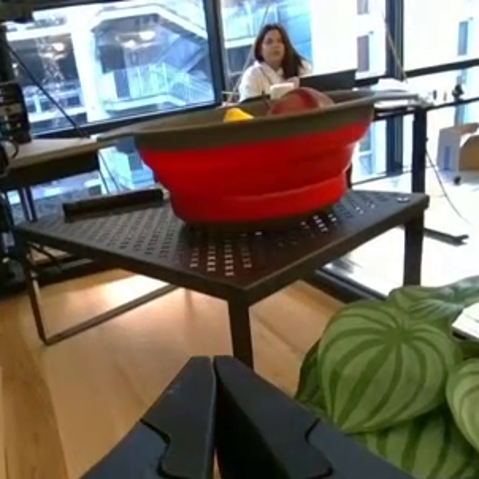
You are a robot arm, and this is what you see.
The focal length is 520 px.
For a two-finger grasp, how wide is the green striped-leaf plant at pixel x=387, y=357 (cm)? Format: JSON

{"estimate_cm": 5.0}

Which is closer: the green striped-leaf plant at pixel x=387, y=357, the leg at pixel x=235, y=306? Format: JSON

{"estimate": "green striped-leaf plant"}

